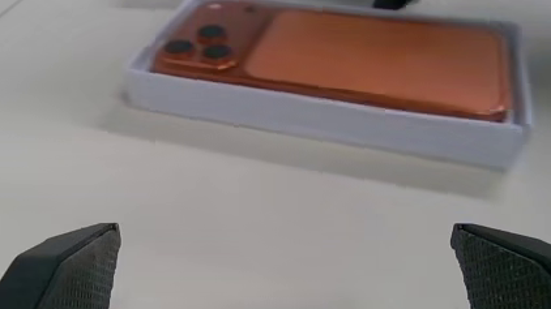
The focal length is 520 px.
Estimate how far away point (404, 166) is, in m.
0.21
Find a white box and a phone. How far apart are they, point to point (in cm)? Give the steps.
White box: pixel (487, 144), depth ~ 20.1 cm
Phone: pixel (419, 65), depth ~ 22.7 cm
Offset across the image ~ 4.1 cm
Depth offset = 22.7 - 20.1 = 2.6 cm
Straight-line distance = sqrt(offset across the image**2 + depth offset**2) = sqrt(4.1**2 + 2.6**2) = 4.9 cm
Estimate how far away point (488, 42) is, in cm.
23.9
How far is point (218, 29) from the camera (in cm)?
25.4
